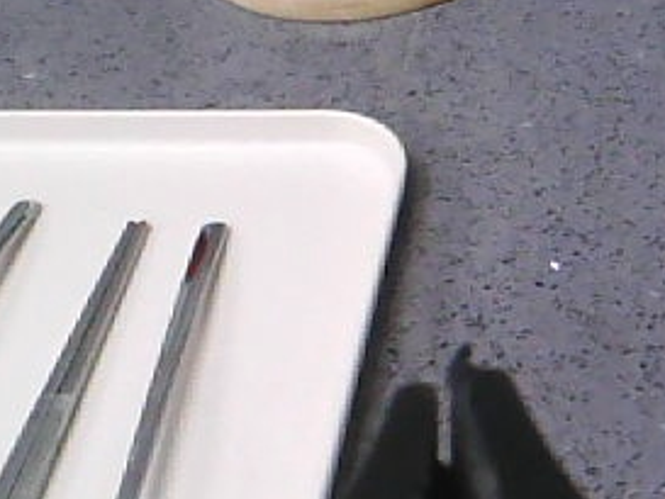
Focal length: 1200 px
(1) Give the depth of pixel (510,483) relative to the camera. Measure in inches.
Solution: Somewhere near 3.6 in.
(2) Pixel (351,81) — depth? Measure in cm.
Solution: It's about 45.3 cm away.
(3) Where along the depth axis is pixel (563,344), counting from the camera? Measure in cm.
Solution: It's roughly 34.1 cm from the lens.
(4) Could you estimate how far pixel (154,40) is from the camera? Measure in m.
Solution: 0.495 m or so.
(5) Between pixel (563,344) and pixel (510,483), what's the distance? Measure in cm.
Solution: roughly 25.5 cm
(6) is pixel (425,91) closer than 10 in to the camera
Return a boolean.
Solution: false
